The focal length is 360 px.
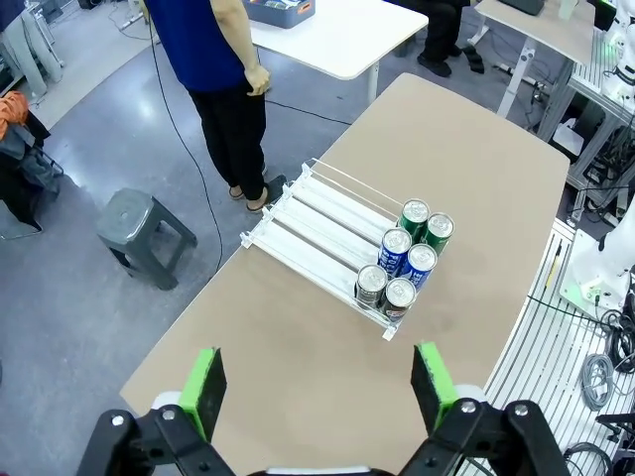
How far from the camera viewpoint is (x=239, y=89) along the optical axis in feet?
3.747

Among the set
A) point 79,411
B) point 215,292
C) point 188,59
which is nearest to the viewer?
point 215,292

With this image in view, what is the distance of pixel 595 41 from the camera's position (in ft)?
4.788

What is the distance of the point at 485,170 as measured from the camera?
85.1 cm

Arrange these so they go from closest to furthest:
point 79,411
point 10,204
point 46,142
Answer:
point 79,411 < point 10,204 < point 46,142

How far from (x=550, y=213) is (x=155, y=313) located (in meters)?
1.688

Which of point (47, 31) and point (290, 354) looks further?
point (47, 31)

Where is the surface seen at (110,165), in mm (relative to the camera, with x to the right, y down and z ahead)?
(-1397, -504, 2081)

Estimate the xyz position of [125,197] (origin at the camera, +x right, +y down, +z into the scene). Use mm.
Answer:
(-870, -191, 1439)

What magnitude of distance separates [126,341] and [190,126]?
1.426m

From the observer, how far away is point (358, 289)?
61.4 centimetres

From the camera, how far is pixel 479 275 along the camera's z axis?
727mm

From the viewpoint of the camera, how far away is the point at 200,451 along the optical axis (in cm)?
8.2

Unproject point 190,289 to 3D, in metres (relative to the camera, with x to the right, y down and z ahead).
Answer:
(-0.638, 0.240, 1.679)

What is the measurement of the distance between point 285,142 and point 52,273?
1.648 m

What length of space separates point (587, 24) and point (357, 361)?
2.151m

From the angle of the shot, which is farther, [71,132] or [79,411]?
[71,132]

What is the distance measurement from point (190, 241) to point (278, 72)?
4.639 feet

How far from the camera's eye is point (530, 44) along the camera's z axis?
50.97 inches

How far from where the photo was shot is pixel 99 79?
260.6 centimetres

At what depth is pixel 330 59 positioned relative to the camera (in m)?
1.097

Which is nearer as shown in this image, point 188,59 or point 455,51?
point 188,59

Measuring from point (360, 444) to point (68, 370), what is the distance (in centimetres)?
166.0
